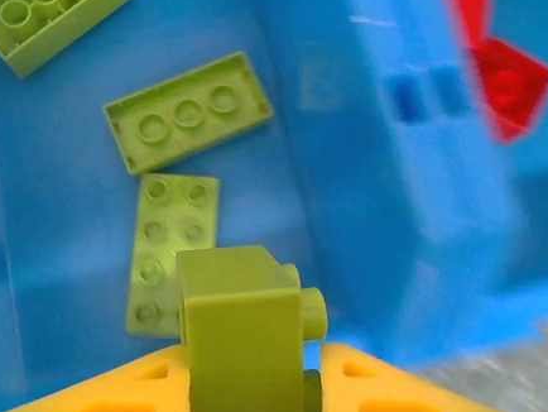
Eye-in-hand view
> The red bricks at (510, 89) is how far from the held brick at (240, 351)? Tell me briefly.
It comes to 18 cm.
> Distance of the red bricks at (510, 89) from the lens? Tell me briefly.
The camera is 21 cm from the red bricks at (510, 89).
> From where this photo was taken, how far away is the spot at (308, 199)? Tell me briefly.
Approximately 20 cm.
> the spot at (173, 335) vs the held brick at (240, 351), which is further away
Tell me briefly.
The spot at (173, 335) is further away.
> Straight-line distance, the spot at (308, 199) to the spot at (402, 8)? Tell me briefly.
About 10 cm, straight-line.
